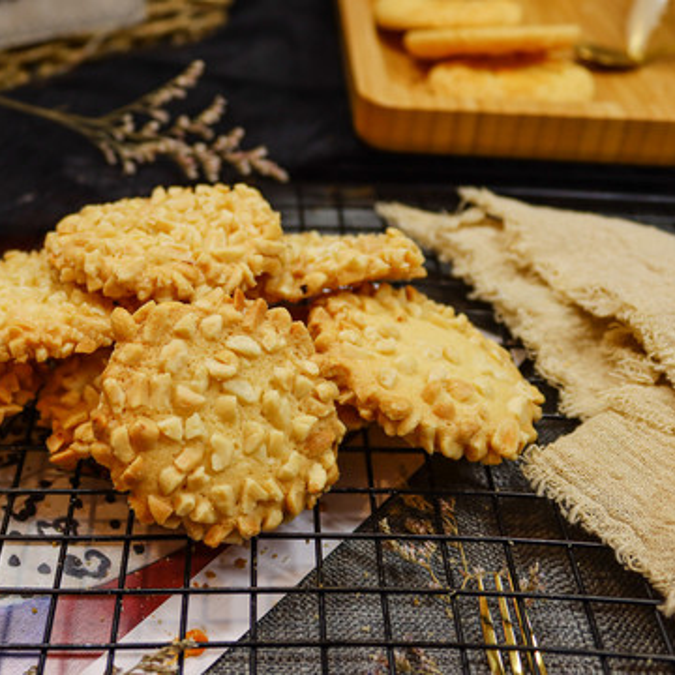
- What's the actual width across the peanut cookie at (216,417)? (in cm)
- roughly 6.5 centimeters
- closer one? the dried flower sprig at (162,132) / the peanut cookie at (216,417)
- the peanut cookie
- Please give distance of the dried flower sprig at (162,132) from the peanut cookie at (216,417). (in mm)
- roughly 179 millimeters
